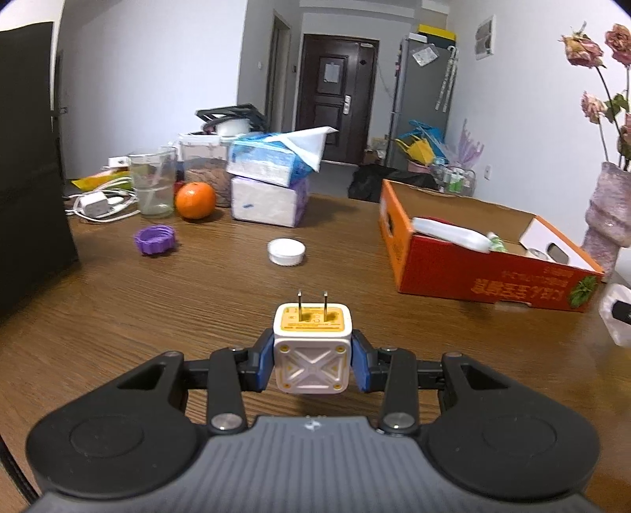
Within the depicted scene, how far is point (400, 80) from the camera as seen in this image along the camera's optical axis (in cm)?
233.8

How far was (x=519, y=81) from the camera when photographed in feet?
3.516

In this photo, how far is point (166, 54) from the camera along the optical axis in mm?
2018

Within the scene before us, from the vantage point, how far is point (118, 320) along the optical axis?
8.81 inches

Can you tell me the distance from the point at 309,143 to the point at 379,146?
12.962ft

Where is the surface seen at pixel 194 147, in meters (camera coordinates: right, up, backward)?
(-0.194, 0.186, -0.424)

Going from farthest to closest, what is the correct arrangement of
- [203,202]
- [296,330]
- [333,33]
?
[333,33] → [203,202] → [296,330]

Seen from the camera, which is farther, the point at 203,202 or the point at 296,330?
the point at 203,202

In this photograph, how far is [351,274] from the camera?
0.331 m

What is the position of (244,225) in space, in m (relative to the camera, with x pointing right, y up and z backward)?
(-0.101, 0.055, -0.417)

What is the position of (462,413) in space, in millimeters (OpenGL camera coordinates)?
(36, -36, -58)

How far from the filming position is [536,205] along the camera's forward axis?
100.7cm

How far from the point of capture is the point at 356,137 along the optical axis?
420.7 cm

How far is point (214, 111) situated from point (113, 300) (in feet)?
1.115

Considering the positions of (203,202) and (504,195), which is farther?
(504,195)

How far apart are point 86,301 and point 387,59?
4.648m

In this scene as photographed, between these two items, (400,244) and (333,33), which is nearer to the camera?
(400,244)

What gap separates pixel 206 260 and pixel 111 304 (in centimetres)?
12.3

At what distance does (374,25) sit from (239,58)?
102.30 inches

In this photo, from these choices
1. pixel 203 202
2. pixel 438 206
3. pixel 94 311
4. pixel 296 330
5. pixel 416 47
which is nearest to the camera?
pixel 296 330

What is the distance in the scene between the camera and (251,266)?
325 millimetres

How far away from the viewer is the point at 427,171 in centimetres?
211.9

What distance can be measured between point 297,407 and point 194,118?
9.222 ft
